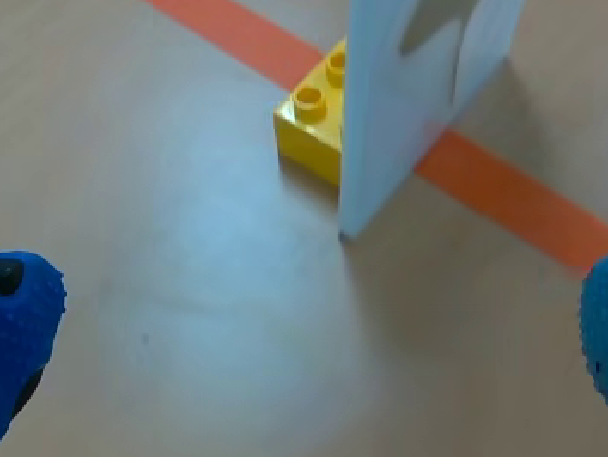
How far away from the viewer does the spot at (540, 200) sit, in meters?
0.190 meters
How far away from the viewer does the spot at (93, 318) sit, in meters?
0.176 meters
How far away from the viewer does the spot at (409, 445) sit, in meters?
0.161 meters
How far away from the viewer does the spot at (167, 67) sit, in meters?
0.213 meters
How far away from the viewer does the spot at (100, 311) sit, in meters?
0.177 meters
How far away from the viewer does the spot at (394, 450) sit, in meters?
0.160 meters
